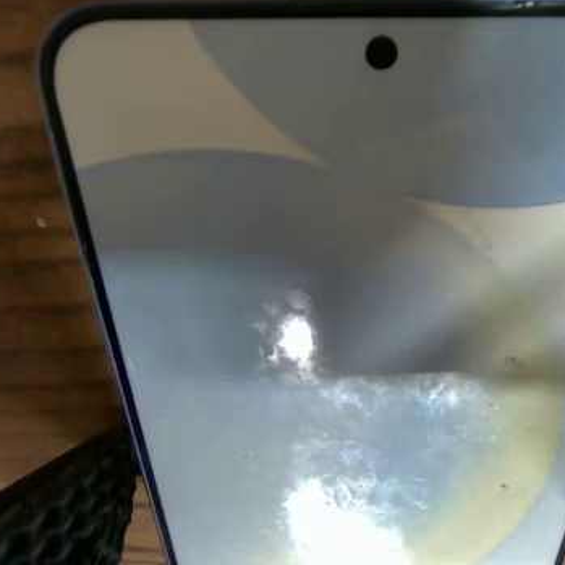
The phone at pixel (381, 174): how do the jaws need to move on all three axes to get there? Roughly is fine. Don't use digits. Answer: right by zero inches, up by two inches, back by zero inches
